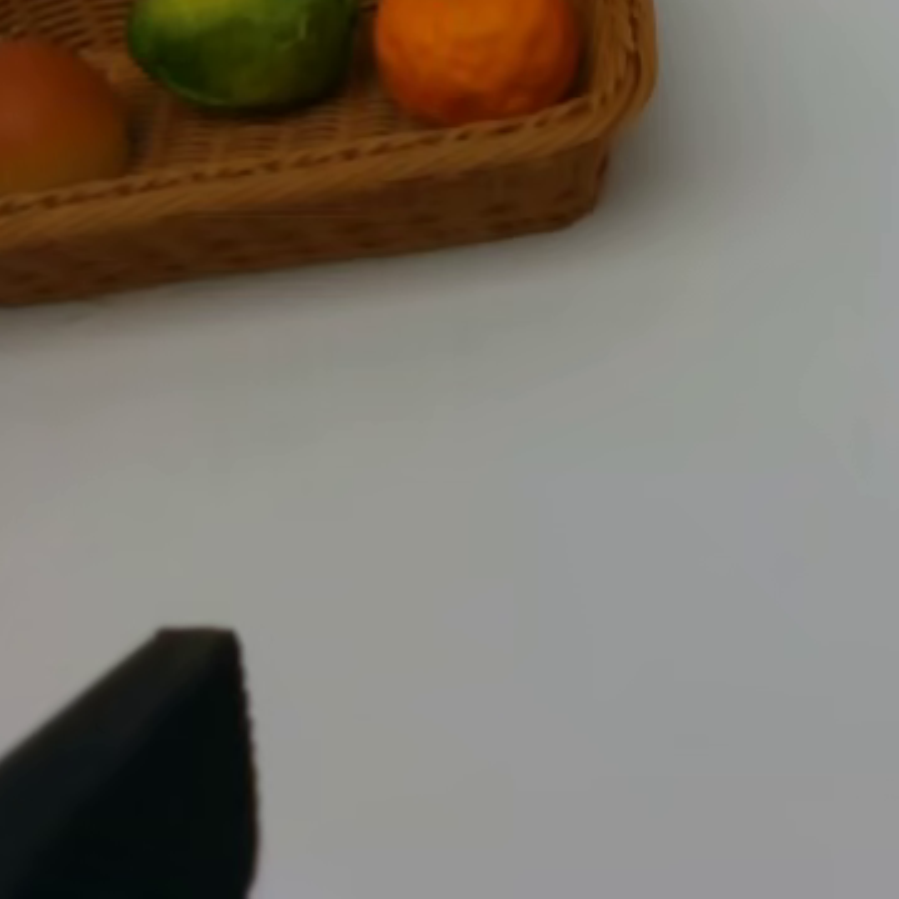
1. How far is the light tan basket at [246, 211] from where the fingertips are?
425mm
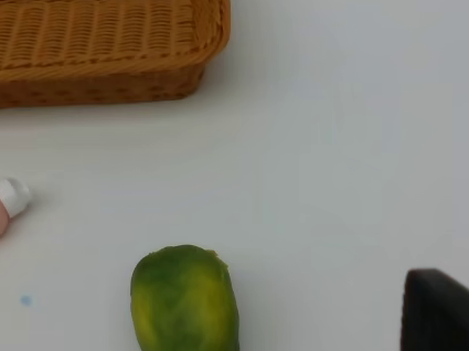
2. How far is the green fruit at [187, 316] from where the fingertips are?
245mm
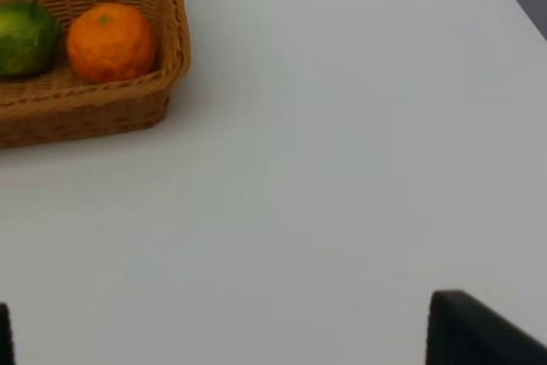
3. How far is the tan basket at [12, 120] from where the fingertips are?
425mm
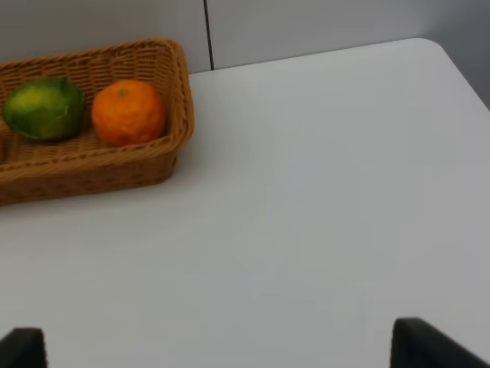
4. How far is the tan basket at [47, 177] from where the fingertips are?
425mm
